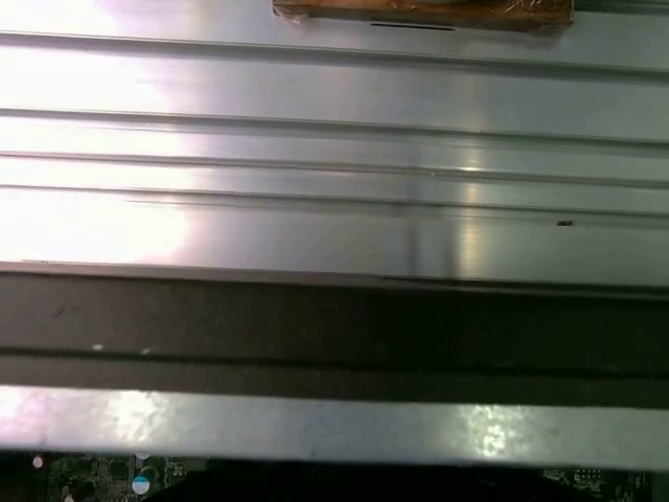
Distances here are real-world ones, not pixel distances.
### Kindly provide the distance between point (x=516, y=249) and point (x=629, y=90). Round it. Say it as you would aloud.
Eleven centimetres.

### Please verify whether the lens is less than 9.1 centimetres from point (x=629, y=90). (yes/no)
No.

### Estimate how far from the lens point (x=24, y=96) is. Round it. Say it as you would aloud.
Twenty-two centimetres.

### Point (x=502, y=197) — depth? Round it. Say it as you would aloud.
Twenty-three centimetres.

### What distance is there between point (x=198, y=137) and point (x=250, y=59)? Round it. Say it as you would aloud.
Five centimetres.

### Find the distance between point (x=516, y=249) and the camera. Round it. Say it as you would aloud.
Twenty-three centimetres.

